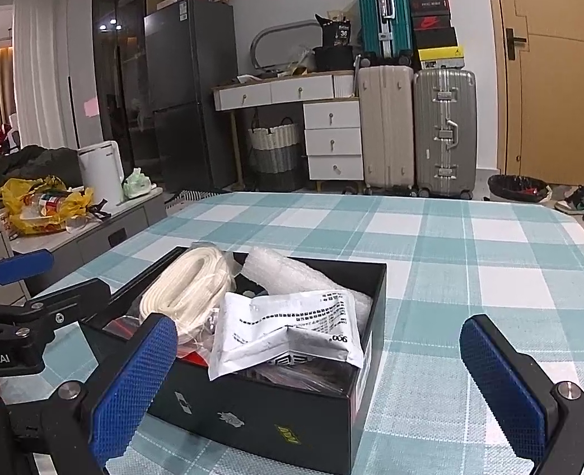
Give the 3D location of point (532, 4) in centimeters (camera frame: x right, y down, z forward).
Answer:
(152.7, -150.1, 141.9)

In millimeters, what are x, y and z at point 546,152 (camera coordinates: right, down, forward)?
(1707, -563, 1798)

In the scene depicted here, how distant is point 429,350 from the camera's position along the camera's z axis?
0.24 m

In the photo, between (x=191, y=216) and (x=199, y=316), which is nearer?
(x=199, y=316)

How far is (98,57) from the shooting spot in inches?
97.79

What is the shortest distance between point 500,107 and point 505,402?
7.744 feet

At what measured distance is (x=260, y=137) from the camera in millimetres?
2102

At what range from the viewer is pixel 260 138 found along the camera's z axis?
2.11 m

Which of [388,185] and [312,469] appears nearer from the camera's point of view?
[312,469]

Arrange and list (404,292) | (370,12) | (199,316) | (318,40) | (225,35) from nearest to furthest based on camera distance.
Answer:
(199,316)
(404,292)
(370,12)
(318,40)
(225,35)

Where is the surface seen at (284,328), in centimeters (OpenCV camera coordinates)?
(-0.4, 4.3, 16.0)

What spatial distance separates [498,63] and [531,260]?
2.07 m

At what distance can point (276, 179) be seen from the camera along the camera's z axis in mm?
2188

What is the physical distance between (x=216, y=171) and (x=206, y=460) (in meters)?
2.35

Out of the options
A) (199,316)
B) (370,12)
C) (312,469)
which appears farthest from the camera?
(370,12)

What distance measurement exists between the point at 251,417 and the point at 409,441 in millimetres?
95

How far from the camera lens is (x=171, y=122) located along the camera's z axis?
2.34 meters

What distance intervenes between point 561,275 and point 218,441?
0.36m

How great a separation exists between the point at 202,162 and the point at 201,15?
1.08 meters

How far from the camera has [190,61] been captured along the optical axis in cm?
205.9

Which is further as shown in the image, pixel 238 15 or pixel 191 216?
pixel 238 15

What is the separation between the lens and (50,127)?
281.9 cm

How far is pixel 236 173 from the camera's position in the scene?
2.52 m
